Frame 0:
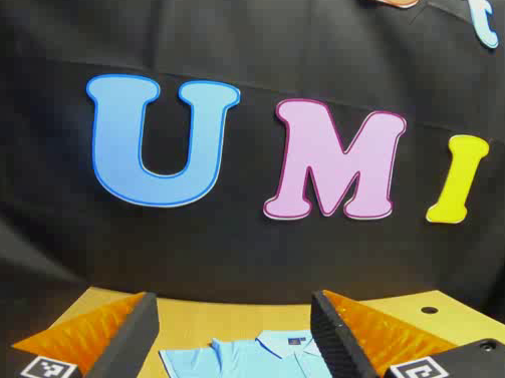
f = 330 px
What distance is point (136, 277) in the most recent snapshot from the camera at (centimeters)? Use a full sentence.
Point (136, 277) in the most recent snapshot has a depth from the camera of 80.3 centimetres.
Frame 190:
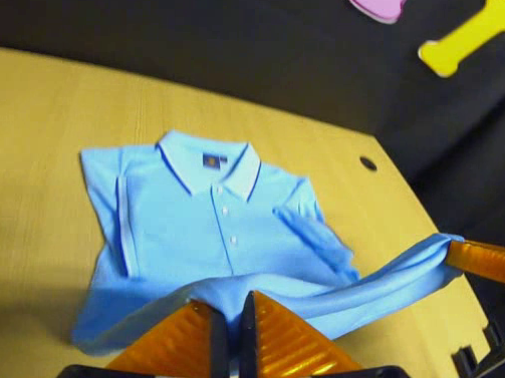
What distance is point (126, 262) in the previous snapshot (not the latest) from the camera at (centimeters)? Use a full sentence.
From the lens, point (126, 262) in the previous snapshot (not the latest) is about 77.5 centimetres away.
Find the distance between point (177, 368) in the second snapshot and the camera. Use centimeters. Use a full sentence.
From the lens, point (177, 368) in the second snapshot is about 8.3 centimetres away.
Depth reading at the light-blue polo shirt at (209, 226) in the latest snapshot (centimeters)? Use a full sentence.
Along the camera's viewing axis, the light-blue polo shirt at (209, 226) in the latest snapshot is 41.4 centimetres out.
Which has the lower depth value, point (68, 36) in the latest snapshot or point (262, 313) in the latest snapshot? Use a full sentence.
From the camera's viewpoint, the closer of point (68, 36) in the latest snapshot and point (262, 313) in the latest snapshot is point (262, 313) in the latest snapshot.
